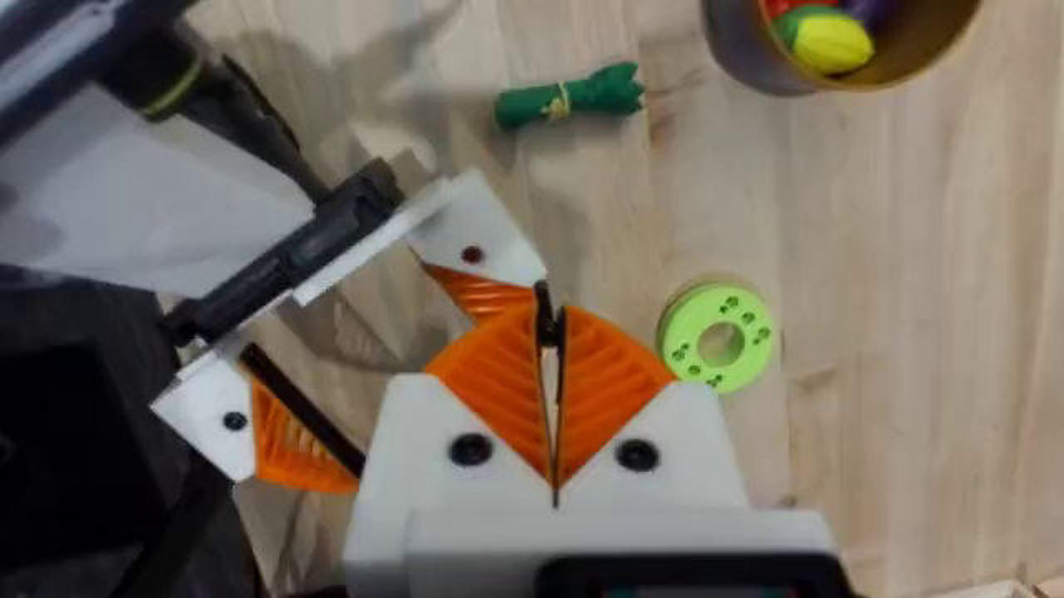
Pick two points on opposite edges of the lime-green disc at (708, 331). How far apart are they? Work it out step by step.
Actual size ≈ 9.0 cm
Edge pixels: (664, 315), (770, 354)
Apparent size = √((770 - 664)² + (354 - 315)²) = 113 px
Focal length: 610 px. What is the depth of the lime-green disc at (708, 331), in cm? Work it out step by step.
Depth = focal length · actual size / apparent size = 610 · 9.0 / 113 = 48.6 cm
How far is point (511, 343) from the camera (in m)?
0.176
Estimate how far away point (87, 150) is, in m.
0.147
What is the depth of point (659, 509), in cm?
12.2
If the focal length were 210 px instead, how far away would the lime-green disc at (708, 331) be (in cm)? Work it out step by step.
Depth = focal length · actual size / apparent size = 210 · 9.0 / 113 = 16.7 cm
